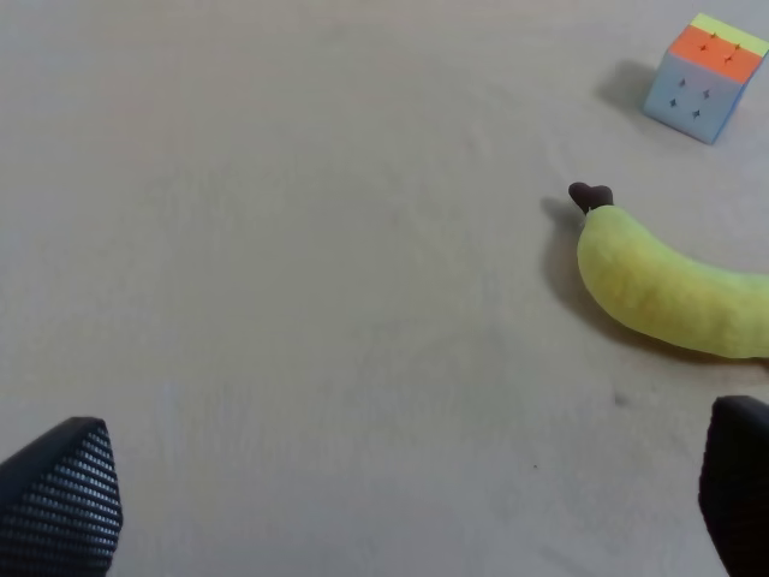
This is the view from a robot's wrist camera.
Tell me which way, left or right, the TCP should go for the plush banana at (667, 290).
Right.
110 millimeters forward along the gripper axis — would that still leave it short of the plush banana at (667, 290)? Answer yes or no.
Yes.
